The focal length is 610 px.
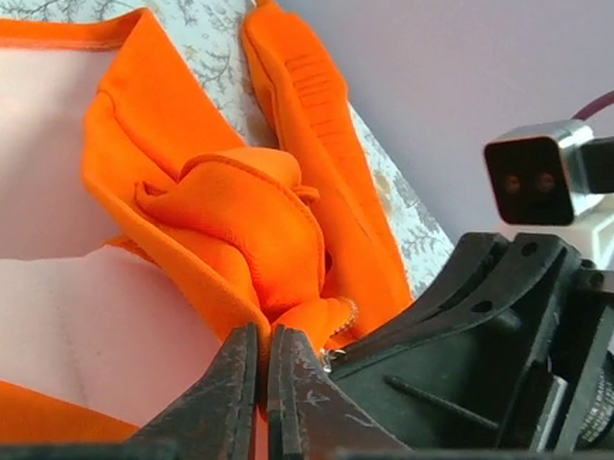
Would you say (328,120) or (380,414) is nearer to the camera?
(380,414)

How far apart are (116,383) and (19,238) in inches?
3.52

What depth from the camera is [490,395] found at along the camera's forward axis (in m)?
0.22

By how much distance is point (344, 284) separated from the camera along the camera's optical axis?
16.47 inches

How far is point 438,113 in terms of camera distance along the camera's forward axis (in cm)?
74.1

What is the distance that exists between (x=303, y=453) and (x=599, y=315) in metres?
0.19

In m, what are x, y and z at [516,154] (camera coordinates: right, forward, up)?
(0.092, 0.273, 0.033)

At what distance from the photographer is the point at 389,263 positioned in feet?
1.54

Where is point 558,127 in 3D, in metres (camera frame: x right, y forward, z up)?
(0.107, 0.265, 0.043)

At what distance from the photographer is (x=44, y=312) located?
0.26 m

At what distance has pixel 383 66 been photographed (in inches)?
29.30

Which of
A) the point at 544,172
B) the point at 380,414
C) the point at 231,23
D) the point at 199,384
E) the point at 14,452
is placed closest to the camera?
the point at 14,452

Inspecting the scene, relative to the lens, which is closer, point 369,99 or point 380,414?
point 380,414

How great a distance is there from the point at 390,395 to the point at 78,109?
0.27m

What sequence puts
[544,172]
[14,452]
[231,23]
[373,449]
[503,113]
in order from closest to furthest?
[14,452]
[373,449]
[544,172]
[231,23]
[503,113]

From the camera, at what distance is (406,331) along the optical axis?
224 millimetres

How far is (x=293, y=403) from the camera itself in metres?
0.09

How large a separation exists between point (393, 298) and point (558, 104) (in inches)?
15.29

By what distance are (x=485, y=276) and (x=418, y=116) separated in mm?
527

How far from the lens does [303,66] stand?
630 mm

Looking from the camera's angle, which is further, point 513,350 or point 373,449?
point 513,350

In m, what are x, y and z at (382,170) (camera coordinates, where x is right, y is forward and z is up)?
(0.087, 0.717, 0.068)

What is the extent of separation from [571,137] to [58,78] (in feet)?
0.94
